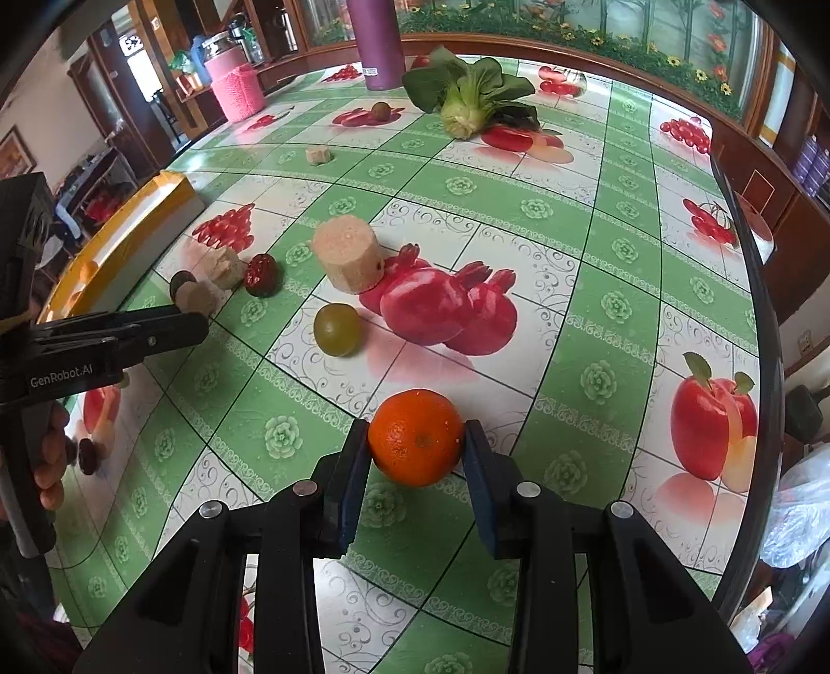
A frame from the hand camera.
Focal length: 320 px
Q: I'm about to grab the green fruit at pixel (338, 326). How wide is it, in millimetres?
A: 24 millimetres
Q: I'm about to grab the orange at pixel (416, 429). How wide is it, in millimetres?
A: 32 millimetres
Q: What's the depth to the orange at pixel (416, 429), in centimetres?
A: 10.1 centimetres
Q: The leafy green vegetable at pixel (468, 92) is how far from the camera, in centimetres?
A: 22.2 centimetres
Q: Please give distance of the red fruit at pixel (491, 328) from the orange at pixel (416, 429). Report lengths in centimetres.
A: 7.5 centimetres
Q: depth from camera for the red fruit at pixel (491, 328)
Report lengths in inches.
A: 6.1 inches
